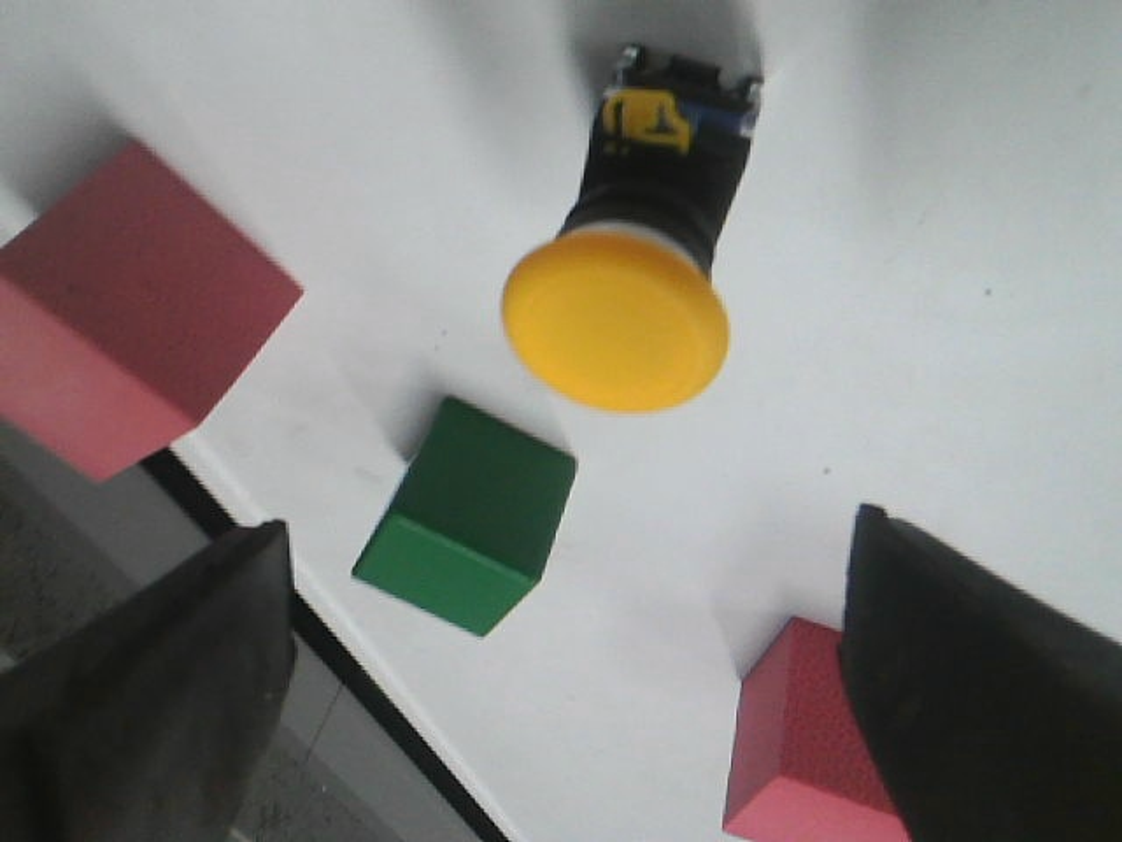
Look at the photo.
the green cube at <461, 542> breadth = 4.7cm
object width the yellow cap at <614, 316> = 3.5cm
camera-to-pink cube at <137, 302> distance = 21.4cm
